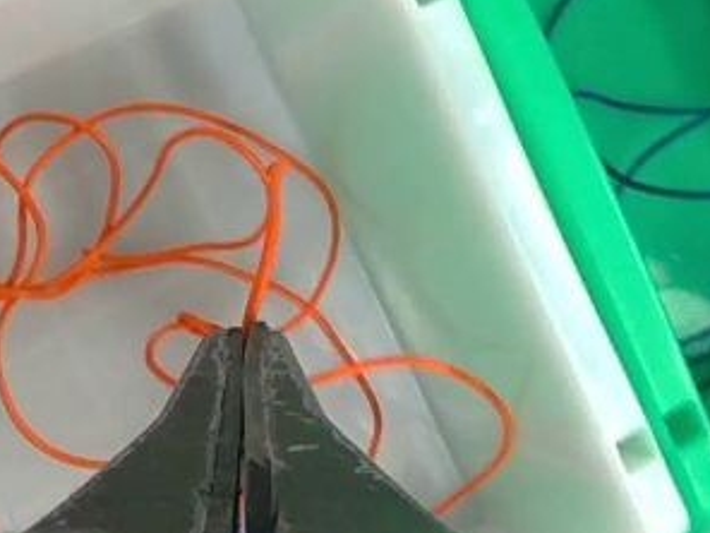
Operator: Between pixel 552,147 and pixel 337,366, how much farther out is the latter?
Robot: The depth offset of pixel 337,366 relative to pixel 552,147 is 6.7 centimeters.
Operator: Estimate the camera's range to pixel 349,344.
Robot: The estimated depth of pixel 349,344 from the camera is 24.8 centimeters.
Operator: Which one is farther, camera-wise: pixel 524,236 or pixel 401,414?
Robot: Of pixel 524,236 and pixel 401,414, the one farther from the camera is pixel 401,414.
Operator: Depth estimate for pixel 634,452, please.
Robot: Pixel 634,452 sits 19.2 centimeters from the camera.
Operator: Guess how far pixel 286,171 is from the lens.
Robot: Pixel 286,171 lies at roughly 24.2 centimeters from the camera.
